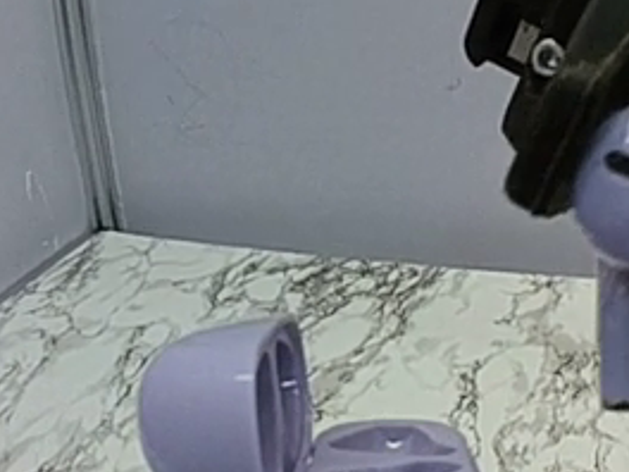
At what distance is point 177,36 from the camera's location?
0.880 metres

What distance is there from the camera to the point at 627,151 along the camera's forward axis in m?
0.068

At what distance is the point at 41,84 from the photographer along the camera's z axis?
89.2cm

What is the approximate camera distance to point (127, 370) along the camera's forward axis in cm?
68.8

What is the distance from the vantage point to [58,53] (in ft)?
2.997

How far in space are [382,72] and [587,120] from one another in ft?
2.464

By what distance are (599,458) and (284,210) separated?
49.6 cm

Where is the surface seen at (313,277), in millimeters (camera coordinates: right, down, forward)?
(-1, 42, 812)

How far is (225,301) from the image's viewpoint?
0.783 metres

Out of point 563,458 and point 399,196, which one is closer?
point 563,458

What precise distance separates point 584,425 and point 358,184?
398mm

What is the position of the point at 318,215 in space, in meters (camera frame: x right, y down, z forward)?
(0.004, -0.023, 0.909)

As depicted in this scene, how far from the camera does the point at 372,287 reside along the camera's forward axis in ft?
2.564

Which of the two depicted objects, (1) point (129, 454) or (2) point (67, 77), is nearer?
(1) point (129, 454)

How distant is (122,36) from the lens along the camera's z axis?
910 mm

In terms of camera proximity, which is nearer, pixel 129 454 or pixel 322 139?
pixel 129 454

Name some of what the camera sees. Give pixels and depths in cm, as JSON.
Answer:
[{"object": "lid", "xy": [225, 423], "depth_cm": 8.2}]

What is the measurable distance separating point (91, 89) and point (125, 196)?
146mm
